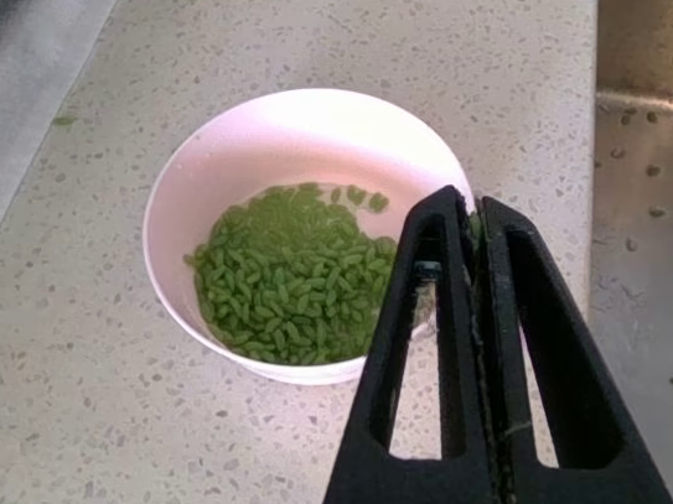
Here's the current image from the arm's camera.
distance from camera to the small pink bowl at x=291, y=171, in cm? 32.1 centimeters.
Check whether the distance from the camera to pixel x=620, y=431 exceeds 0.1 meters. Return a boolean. False
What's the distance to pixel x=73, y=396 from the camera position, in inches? 11.9 inches.
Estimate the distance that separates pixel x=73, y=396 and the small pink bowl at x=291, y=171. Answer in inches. 4.7 inches.
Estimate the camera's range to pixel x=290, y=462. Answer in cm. 28.5 centimeters.
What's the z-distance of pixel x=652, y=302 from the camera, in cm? 51.1 centimeters.
